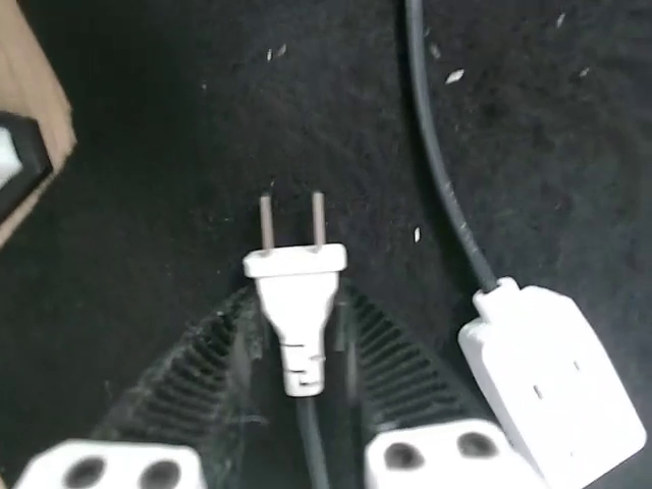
Operator: Between the white two-prong plug seen at column 292, row 267 and the black desk seen at column 153, row 154, what's the distance?
Robot: approximately 46 millimetres
Operator: What's the z-distance of the black desk seen at column 153, row 154 from the camera?
Robot: approximately 117 millimetres
Operator: Could you estimate how far the spot at pixel column 402, row 32 is from the camera?
Robot: approximately 118 millimetres
